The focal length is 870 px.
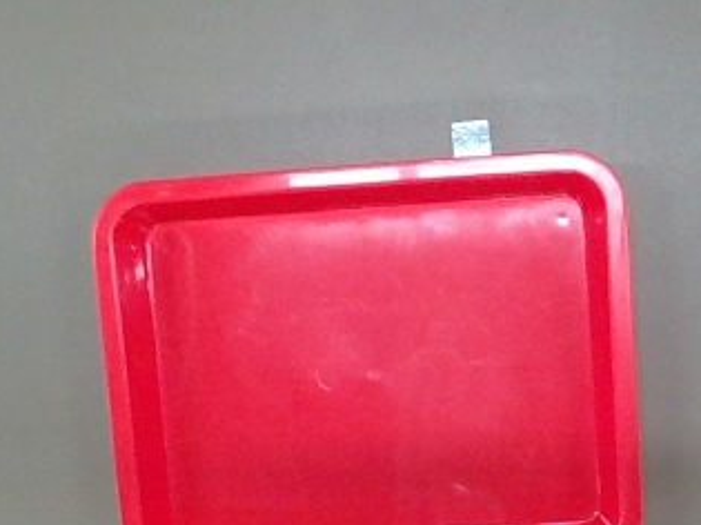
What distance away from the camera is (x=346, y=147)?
22.59 inches

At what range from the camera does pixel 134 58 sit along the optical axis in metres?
0.596

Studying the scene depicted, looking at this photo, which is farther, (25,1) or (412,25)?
(25,1)

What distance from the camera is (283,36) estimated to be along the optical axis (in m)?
0.581

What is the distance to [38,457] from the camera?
602 millimetres

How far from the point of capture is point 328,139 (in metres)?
0.576

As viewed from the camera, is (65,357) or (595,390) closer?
(595,390)

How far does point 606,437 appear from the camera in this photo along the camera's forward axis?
53.1 cm

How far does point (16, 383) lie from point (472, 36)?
1.246 ft

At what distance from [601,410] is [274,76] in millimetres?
301

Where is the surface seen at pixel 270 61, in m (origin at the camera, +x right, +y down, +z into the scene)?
(-0.049, -0.128, 0.582)

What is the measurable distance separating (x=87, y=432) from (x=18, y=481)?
6.0cm

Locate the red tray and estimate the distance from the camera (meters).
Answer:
(116, 377), 0.562 meters

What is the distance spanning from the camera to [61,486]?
1.967ft

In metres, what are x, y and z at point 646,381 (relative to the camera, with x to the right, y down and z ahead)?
(0.193, 0.077, 0.541)

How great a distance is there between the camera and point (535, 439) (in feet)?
1.801

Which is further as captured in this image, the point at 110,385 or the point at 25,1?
the point at 25,1

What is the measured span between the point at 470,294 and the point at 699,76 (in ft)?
0.659
